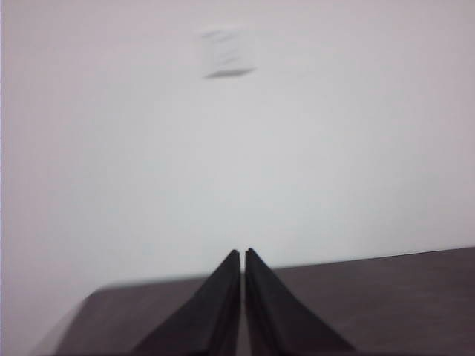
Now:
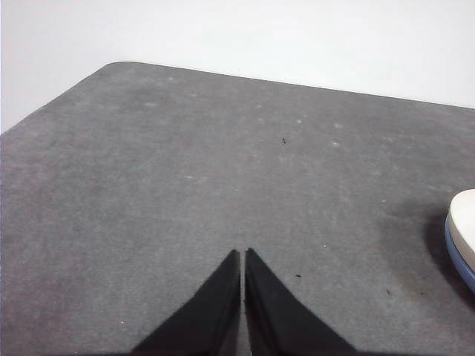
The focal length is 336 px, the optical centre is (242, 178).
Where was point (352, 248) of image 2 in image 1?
out of view
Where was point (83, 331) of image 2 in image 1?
out of view
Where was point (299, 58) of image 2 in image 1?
hidden
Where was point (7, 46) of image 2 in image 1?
out of view
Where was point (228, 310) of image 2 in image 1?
on the gripper
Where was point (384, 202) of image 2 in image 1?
out of view
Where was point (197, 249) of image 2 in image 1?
out of view
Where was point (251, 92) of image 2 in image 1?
hidden
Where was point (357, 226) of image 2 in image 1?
out of view
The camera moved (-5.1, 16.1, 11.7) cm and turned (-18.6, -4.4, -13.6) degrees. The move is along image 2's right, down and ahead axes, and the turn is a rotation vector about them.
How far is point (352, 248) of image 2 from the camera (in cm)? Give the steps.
In image 1: out of view, so can't triangulate
Depth ≈ 30.8 cm
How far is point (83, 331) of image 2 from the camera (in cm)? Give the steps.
In image 1: out of view, so can't triangulate
Depth ≈ 21.5 cm
